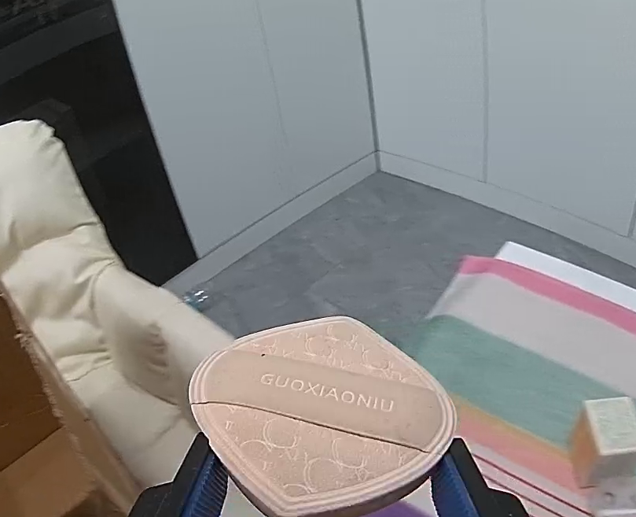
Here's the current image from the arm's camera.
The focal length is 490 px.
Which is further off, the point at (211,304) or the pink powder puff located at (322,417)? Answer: The point at (211,304)
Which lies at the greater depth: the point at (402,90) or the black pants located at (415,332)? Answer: Black pants not visible
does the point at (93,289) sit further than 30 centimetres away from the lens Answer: Yes
